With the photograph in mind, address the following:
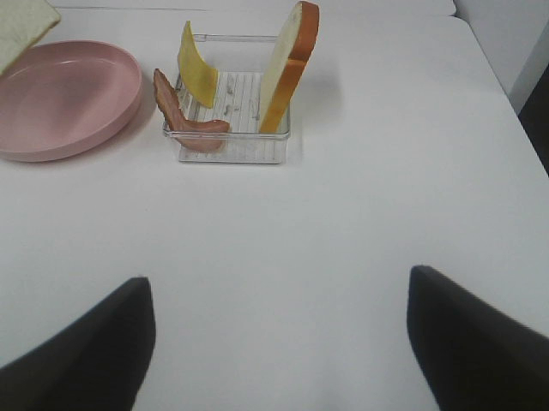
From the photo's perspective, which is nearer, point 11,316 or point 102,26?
point 11,316

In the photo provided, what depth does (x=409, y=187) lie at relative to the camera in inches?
17.84

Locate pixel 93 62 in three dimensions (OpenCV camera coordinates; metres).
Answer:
(-0.243, -0.171, 0.578)

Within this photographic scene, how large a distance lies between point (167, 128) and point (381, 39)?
361 millimetres

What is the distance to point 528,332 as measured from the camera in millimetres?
83

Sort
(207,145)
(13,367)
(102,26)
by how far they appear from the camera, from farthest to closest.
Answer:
(102,26) > (207,145) > (13,367)

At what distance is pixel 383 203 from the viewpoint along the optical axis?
0.44m

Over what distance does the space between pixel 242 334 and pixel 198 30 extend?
0.47 meters

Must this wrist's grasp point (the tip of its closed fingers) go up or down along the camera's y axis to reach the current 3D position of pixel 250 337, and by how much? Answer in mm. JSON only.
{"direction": "down", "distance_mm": 89}

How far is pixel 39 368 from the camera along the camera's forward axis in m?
0.07

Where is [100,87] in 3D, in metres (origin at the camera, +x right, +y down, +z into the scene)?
(-0.222, -0.130, 0.551)

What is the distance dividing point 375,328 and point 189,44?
385mm

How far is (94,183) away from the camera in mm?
457

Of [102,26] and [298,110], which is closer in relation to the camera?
[298,110]

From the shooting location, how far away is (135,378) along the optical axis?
10.5 cm

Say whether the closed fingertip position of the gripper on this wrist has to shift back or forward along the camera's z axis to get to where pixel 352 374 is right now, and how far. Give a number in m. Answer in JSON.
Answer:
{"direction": "forward", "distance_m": 0.211}

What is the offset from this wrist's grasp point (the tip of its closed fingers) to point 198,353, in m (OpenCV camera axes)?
(-0.061, 0.099, 0.222)

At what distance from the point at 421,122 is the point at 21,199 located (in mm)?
451

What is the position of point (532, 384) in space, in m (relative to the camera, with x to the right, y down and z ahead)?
(0.040, 0.030, 0.067)

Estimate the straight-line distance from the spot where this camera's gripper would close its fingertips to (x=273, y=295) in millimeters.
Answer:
260

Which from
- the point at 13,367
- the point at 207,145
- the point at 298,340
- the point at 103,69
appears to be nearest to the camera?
the point at 13,367

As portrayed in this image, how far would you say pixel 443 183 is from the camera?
45.7cm

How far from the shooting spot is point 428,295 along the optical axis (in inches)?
4.16

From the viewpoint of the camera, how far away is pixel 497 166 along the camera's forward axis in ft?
1.55

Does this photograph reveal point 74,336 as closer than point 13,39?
Yes

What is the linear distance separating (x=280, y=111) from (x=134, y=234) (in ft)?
0.65

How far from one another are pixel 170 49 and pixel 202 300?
0.40 meters
